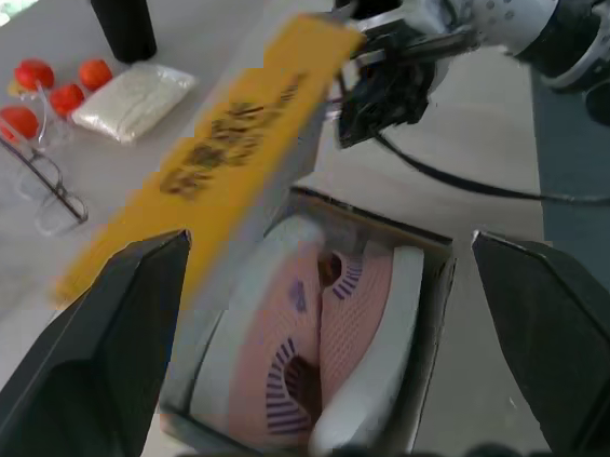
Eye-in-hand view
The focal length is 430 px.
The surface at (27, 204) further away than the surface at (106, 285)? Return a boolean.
True
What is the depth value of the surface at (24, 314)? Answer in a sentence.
The z-distance from the camera to the surface at (24, 314) is 337 mm.
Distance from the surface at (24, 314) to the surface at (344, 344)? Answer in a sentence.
The real-world distance between the surface at (344, 344) and the surface at (24, 314) is approximately 262 mm.
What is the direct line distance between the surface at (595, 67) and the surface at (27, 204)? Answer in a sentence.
The actual distance between the surface at (595, 67) and the surface at (27, 204) is close to 500 mm.
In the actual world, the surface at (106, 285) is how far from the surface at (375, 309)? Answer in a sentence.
Measured in 3D, the distance from the surface at (106, 285) to the surface at (375, 309) is 225 mm.
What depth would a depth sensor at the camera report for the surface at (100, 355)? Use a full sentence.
The camera's distance to the surface at (100, 355) comes out to 60 mm.
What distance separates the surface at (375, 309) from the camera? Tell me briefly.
The depth of the surface at (375, 309) is 276 mm.
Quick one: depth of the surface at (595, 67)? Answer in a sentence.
The estimated depth of the surface at (595, 67) from the camera is 312 mm.
